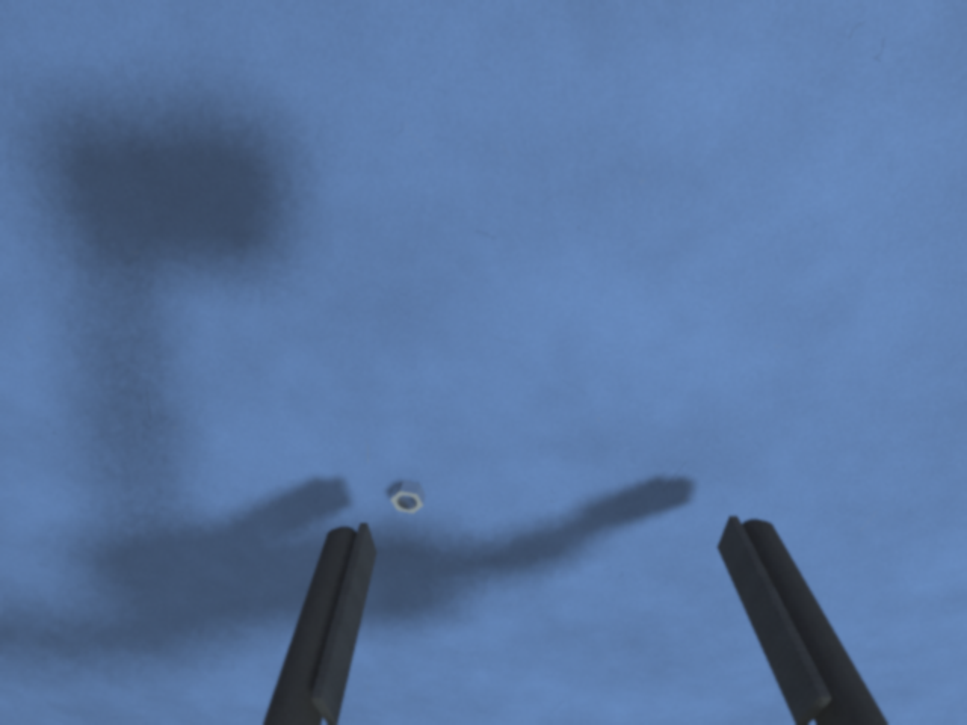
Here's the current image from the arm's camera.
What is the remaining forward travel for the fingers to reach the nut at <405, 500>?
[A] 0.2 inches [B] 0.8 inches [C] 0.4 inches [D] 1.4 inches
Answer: B
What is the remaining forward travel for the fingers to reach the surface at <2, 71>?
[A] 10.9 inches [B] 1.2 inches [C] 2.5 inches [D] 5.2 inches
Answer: B
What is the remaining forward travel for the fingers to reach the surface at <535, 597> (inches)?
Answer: 0.7 inches
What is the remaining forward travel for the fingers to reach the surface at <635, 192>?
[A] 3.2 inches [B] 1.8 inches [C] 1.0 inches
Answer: C
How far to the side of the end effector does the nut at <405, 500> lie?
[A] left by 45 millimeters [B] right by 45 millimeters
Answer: A
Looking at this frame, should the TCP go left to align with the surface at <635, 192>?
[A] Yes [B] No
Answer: B
